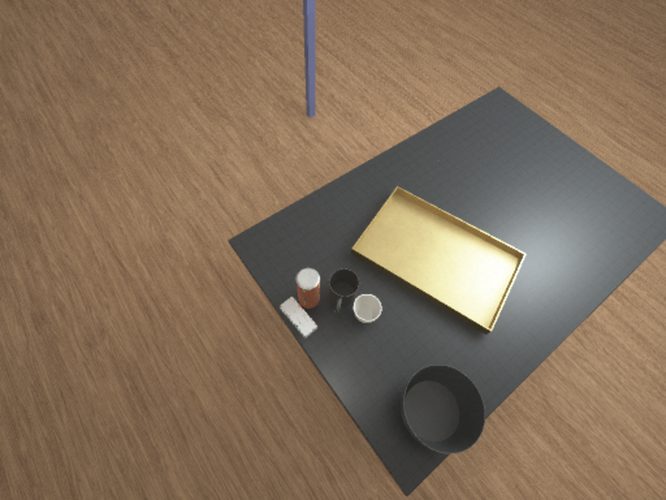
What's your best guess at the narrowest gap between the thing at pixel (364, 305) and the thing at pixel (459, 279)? 9 cm
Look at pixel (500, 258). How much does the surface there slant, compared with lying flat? 1 deg
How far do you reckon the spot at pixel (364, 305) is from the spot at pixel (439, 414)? 29 cm
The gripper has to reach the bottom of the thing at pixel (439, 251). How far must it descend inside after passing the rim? 3 cm
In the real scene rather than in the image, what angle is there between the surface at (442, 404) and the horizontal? 0 deg
